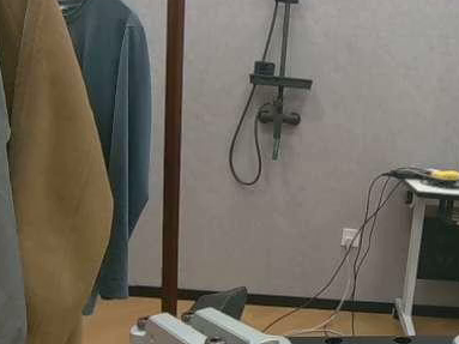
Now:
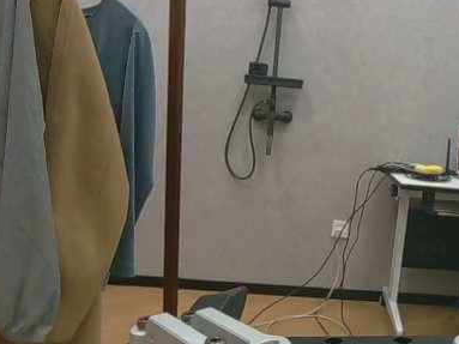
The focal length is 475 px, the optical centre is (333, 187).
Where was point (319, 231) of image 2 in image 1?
[329, 240]
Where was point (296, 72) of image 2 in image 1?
[305, 72]
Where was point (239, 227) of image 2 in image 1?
[244, 235]
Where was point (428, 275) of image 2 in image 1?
[443, 286]
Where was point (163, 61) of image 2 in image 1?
[164, 61]
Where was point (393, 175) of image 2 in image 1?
[408, 181]
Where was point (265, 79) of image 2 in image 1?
[272, 79]
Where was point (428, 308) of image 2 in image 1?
[444, 321]
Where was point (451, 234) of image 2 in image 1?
out of view
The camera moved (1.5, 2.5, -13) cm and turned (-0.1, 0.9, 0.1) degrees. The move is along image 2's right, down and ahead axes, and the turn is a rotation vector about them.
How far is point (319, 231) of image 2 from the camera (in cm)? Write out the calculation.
Same point in image 1: (329, 240)
Lens distortion: small
Without the rotation = (329, 240) rotated by (0.1, -0.9, -0.1) degrees = (322, 239)
Disparity in y = 239 - 231 = 8 px, too small to triangulate
Estimated depth ≈ 244.9 cm
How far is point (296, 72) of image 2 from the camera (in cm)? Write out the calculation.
Same point in image 1: (305, 72)
Lens distortion: small
Without the rotation = (305, 72) rotated by (0.1, -0.9, -0.1) degrees = (297, 71)
Disparity in x = 297 - 296 = 1 px, too small to triangulate
Estimated depth ≈ 229.7 cm
